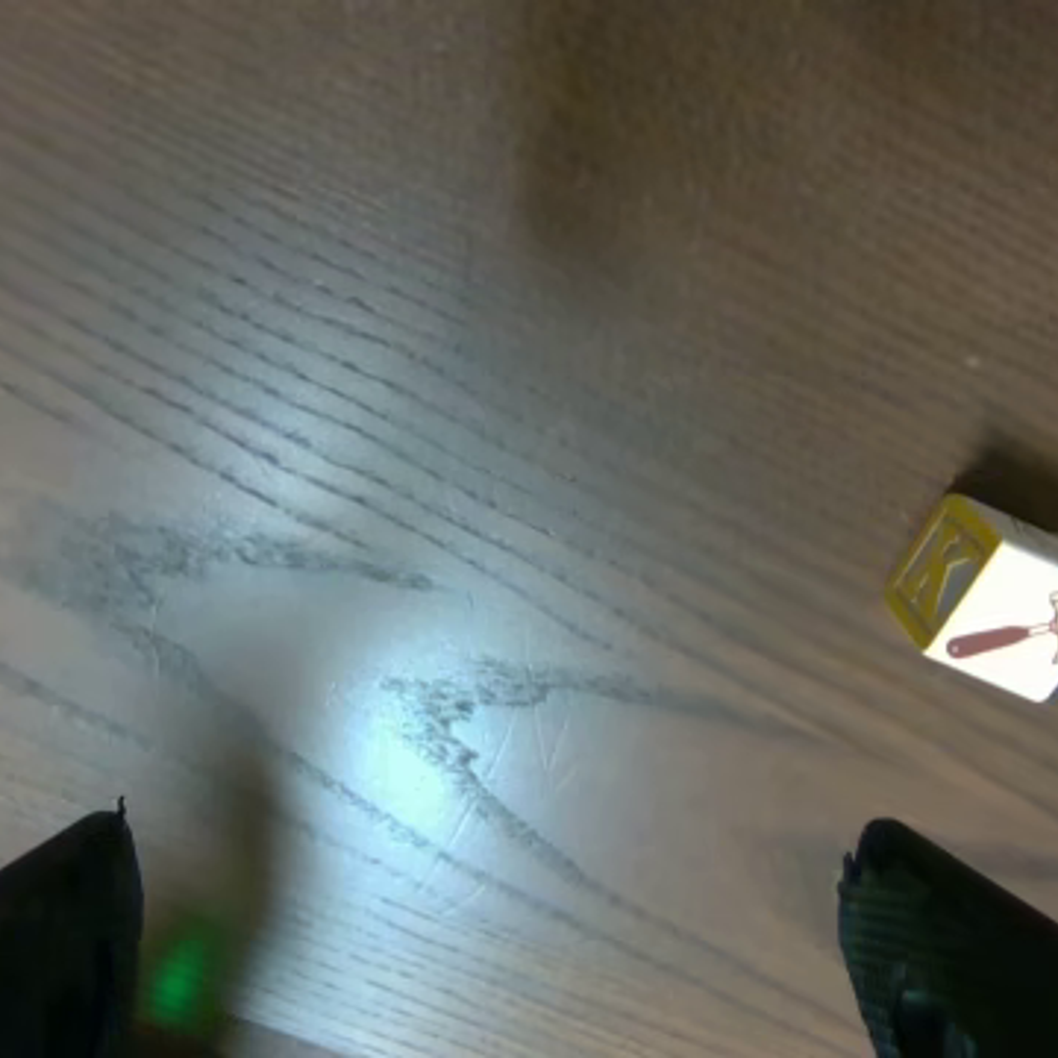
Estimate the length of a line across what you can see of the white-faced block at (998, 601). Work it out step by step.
Actual span ~ 3.3 cm
Opposite edges: (956, 666), (1043, 533)
Span in pixels = sqrt((1043 - 956)**2 + (666 - 533)**2) = 159 px
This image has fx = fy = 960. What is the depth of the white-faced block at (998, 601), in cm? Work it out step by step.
Depth = focal length * actual span / span in pixels = 960 * 3.3 / 159 = 19.9 cm
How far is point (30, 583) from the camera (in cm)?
23.7
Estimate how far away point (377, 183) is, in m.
0.199
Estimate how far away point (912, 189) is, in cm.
19.6
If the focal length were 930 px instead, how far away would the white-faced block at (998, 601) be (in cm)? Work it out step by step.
Depth = focal length * actual span / span in pixels = 930 * 3.3 / 159 = 19.3 cm
